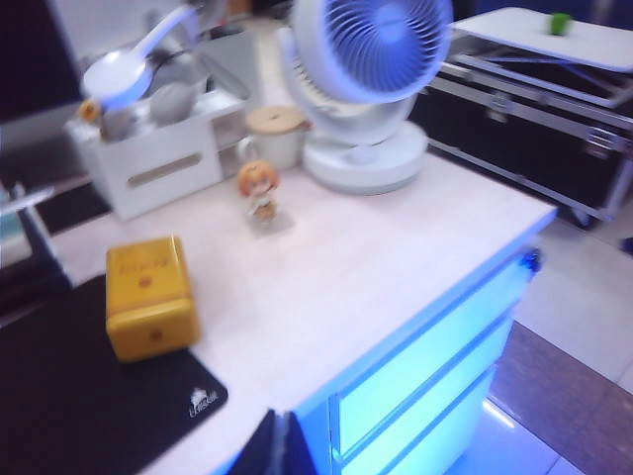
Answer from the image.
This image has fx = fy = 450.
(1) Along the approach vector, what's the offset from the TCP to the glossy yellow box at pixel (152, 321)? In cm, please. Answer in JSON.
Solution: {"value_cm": 28.5}
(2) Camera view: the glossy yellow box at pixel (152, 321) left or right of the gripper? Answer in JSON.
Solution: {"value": "left"}
